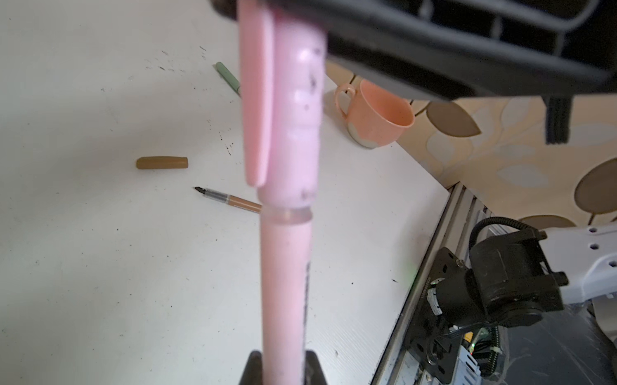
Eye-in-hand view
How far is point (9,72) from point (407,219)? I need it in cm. Roughly 58cm in a straight line.
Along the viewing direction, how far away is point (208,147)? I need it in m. 0.38m from the camera.
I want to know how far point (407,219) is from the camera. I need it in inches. The depth is 19in.
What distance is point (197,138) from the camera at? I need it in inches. Looks like 15in.
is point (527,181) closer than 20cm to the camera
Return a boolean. false
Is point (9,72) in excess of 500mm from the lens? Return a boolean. false
